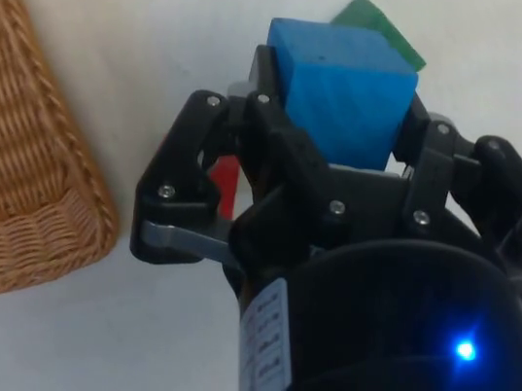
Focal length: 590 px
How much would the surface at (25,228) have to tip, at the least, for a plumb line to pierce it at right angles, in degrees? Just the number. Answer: 57
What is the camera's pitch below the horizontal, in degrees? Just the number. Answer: 60
